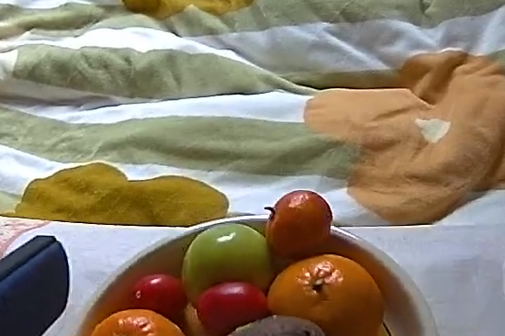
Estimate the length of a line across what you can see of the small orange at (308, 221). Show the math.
True size ≈ 3.8 cm
Edges: (266, 236), (332, 214)
Apparent size = √((332 − 266)² + (236 − 214)²) = 70 px
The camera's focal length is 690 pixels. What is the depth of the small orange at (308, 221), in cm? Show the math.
Depth = focal length × true size ÷ apparent size = 690 × 3.8 ÷ 70 = 37.5 cm
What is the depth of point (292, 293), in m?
0.34
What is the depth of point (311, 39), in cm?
86.7
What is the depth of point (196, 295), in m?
0.36
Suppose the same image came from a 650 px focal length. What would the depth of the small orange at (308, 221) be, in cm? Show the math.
Depth = focal length × true size ÷ apparent size = 650 × 3.8 ÷ 70 = 35.3 cm
